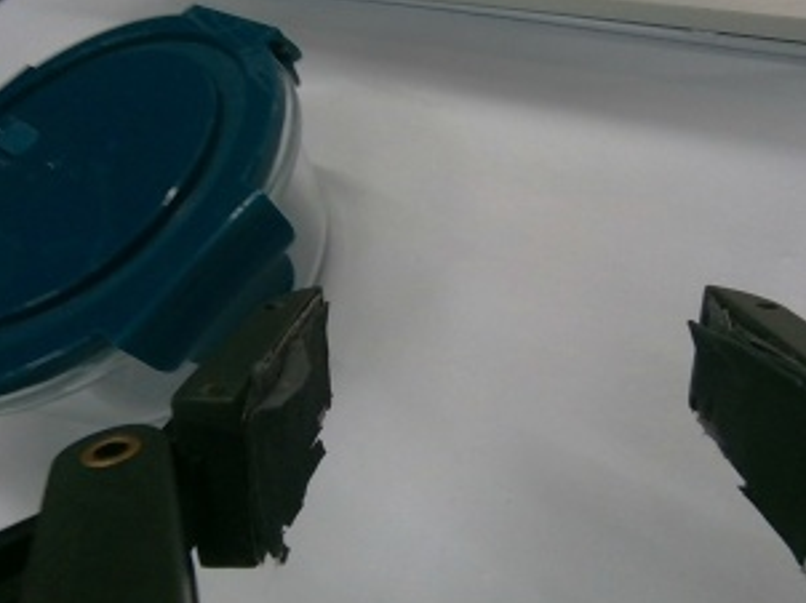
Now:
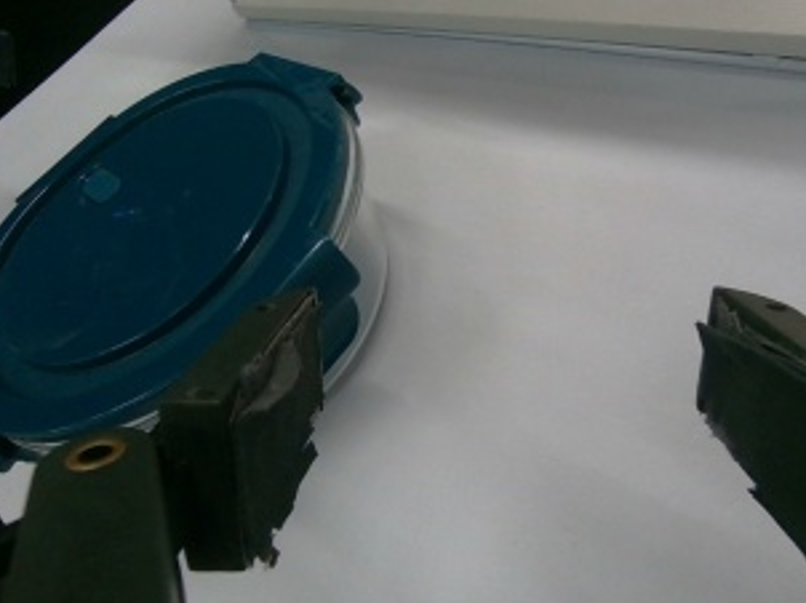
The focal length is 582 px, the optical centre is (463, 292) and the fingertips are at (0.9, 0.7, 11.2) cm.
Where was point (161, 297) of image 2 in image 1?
[81, 252]
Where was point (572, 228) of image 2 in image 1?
[516, 195]
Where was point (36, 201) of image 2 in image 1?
out of view
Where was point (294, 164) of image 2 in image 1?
[228, 118]
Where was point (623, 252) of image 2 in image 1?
[568, 220]
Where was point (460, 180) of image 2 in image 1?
[402, 146]
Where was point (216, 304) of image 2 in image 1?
[141, 259]
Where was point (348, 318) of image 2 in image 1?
[283, 276]
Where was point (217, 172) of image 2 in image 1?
[144, 125]
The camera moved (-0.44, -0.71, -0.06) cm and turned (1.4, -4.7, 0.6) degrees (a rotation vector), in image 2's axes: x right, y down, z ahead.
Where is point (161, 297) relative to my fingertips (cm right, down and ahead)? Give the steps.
In image 1: (81, 252)
Lens distortion: small
Corrected for the turn = (81, 252) rotated by (-1.4, 4.7, -0.6) degrees = (146, 271)
Disparity in y = 271 - 297 = -26 px
Pixels from centre = 271 - 292 = -21 px
Depth = (focal length · move down - pixels from centre · move ahead) / disparity = (582 · (-0.71) - (-21) · (-0.06)) / (-26) = (-413.22 - 1.26) / (-26) = -414.48 / (-26) = 15.9 cm
Right of the camera = (x - centre x) · depth / focal length = (161 - 463) · 15.9 / 582 = -8.3 cm
Down from the camera = (y - centre y) · depth / focal length = (297 - 292) · 15.9 / 582 = 0.1 cm
From the fingertips = (right, down, depth) - fingertips = (-8.3, 0.1, 15.9) - (0.9, 0.7, 11.2) = (-9.2, -0.6, 4.7) cm
Between the fingers? no
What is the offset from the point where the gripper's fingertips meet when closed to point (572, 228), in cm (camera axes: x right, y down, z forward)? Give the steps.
In image 1: (516, 195)
Lens distortion: small
Corrected for the turn = (516, 195) rotated by (-1.4, 4.7, -0.6) degrees = (563, 208)
Disparity in y = 208 - 228 = -20 px
Pixels from centre = 208 - 292 = -84 px
Depth = (focal length · move down - pixels from centre · move ahead) / disparity = (582 · (-0.71) - (-84) · (-0.06)) / (-20) = (-413.22 - 5.04) / (-20) = -418.26 / (-20) = 20.9 cm
Right of the camera = (x - centre x) · depth / focal length = (572 - 463) · 20.9 / 582 = 3.9 cm
Down from the camera = (y - centre y) · depth / focal length = (228 - 292) · 20.9 / 582 = -2.3 cm
From the fingertips = (right, down, depth) - fingertips = (3.9, -2.3, 20.9) - (0.9, 0.7, 11.2) = (3.0, -3.0, 9.7) cm
Between the fingers? no
